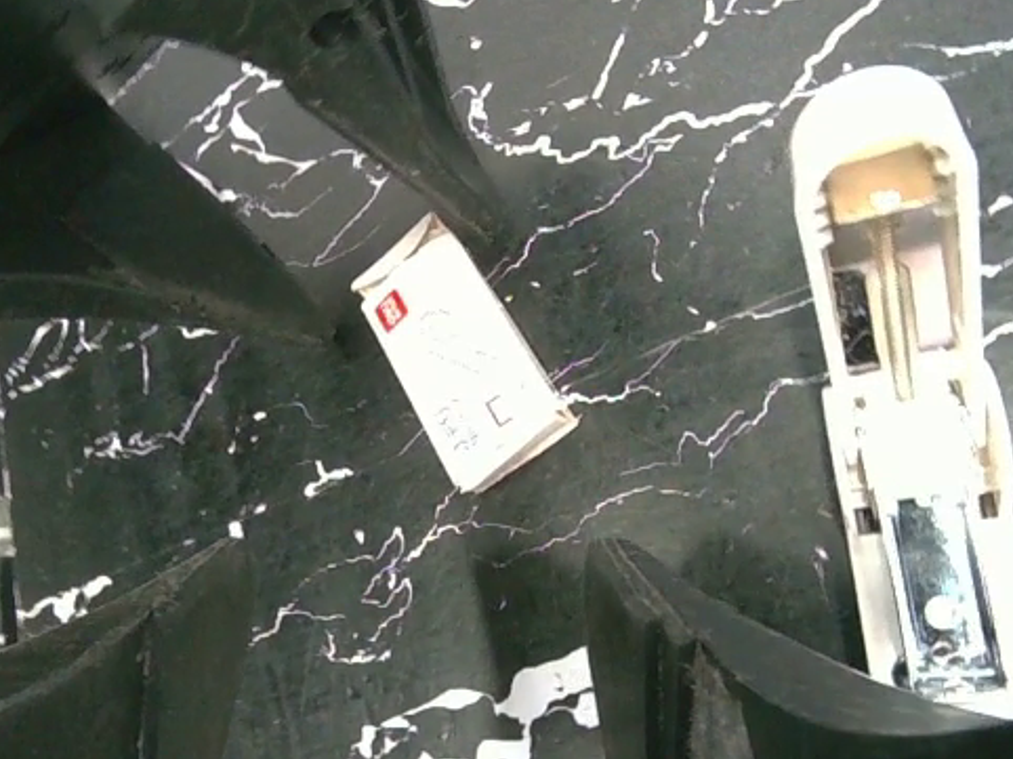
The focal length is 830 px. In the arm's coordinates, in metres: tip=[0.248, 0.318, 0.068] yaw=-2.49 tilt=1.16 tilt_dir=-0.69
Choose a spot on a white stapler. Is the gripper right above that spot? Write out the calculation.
White stapler: pixel (885, 158)
Where the gripper would land: (527, 574)
Offset right in the picture ~ 0.081 m
Offset up in the picture ~ 0.045 m
Picture right, in the arm's axes = (cos(yaw), sin(yaw)) = (cos(-2.49), sin(-2.49)) = (-0.795, -0.606)
Picture up, in the arm's axes = (-sin(yaw), cos(yaw)) = (0.606, -0.795)
Move = offset right * picture right + offset up * picture up = 0.081 * (-0.795, -0.606) + 0.045 * (0.606, -0.795) = (-0.037, -0.085) m
Goal = tip + move = (0.248, 0.318) + (-0.037, -0.085) = (0.211, 0.233) m
Distance to move = sqrt((-0.037)**2 + (-0.085)**2) = 0.093 m
Lined up (within 0.02 m)? 0.093 >= 0.02, so no
